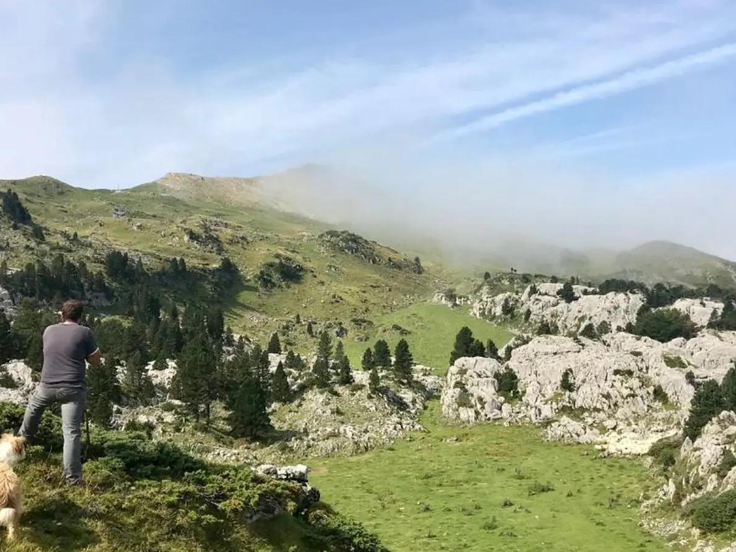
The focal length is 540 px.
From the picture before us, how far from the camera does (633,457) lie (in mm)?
57339

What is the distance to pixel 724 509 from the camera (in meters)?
34.8

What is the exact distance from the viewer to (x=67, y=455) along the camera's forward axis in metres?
12.0

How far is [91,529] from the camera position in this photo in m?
11.2

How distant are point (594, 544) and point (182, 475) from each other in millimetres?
29983

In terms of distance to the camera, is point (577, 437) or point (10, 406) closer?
point (10, 406)

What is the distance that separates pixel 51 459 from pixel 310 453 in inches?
2011

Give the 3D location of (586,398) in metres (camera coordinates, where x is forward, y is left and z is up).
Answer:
(71.54, -28.71, -16.18)

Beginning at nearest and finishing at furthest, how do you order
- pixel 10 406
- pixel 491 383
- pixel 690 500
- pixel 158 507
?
pixel 158 507
pixel 10 406
pixel 690 500
pixel 491 383

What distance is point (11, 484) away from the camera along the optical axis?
9.50 metres

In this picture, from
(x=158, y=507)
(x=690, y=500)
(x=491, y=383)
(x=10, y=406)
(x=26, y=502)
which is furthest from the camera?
(x=491, y=383)

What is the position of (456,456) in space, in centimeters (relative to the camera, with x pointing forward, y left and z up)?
(6028, -983, -2016)

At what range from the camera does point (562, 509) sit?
1696 inches

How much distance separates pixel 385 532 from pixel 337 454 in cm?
2627

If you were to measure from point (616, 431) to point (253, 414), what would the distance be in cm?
4380

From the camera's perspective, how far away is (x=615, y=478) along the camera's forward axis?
5108cm

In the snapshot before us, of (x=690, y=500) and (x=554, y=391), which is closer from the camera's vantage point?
(x=690, y=500)

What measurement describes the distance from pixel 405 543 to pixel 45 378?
29.5m

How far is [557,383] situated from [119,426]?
56.8 m

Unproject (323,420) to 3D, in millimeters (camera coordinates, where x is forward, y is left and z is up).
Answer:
(69645, 5756, -18711)

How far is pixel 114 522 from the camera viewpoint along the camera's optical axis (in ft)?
39.5

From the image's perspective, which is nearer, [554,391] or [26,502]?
[26,502]

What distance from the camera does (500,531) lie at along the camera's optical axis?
123 feet
